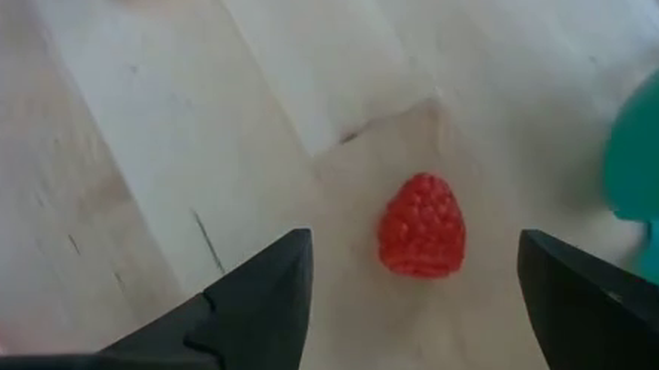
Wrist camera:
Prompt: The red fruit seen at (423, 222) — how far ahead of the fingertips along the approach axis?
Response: 0.014 meters.

